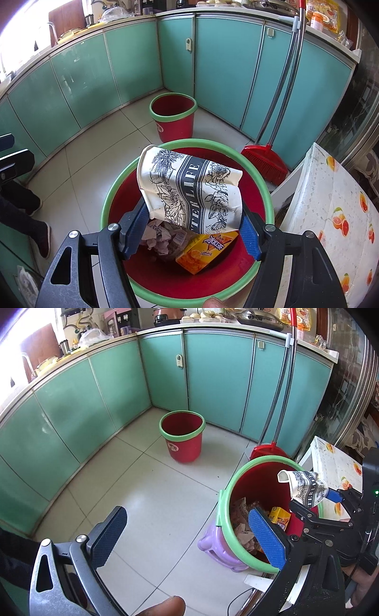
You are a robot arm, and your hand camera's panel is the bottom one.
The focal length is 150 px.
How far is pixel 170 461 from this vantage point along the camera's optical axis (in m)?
0.915

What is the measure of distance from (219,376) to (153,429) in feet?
2.131

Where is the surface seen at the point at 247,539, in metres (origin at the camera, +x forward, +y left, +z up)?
(0.270, -0.134, -0.165)

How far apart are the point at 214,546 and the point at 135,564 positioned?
0.419 m

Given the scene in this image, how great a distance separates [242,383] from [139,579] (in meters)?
1.156

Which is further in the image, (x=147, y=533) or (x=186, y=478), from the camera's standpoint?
(x=186, y=478)

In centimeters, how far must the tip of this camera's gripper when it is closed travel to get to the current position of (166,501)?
65.6

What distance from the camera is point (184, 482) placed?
82.0cm

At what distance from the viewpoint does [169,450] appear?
0.843 meters

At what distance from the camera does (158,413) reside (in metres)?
1.270

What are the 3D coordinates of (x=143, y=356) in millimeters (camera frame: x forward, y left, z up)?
(883, 346, 852)

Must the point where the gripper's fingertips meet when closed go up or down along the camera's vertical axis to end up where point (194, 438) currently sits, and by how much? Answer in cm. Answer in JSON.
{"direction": "up", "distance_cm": 16.2}

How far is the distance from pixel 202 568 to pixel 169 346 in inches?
50.02

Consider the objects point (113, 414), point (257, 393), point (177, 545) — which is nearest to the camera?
point (177, 545)

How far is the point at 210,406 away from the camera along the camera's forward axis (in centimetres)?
95.0

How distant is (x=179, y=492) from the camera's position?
2.562 feet

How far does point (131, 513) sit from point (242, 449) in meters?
0.793

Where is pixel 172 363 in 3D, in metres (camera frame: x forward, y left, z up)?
(0.821, 0.093, 0.680)

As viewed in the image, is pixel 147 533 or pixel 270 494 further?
pixel 147 533

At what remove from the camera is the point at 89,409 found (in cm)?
78.2

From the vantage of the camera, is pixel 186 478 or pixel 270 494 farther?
pixel 186 478

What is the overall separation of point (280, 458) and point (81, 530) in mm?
1021

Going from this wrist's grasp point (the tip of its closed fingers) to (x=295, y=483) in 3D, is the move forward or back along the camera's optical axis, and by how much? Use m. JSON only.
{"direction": "forward", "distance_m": 0.027}

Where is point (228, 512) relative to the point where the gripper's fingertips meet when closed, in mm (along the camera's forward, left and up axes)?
(104, -72, -49)

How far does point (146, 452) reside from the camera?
982 millimetres

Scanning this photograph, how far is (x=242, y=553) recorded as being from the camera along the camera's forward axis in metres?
0.183

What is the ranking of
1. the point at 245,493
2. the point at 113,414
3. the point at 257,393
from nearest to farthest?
1. the point at 245,493
2. the point at 257,393
3. the point at 113,414
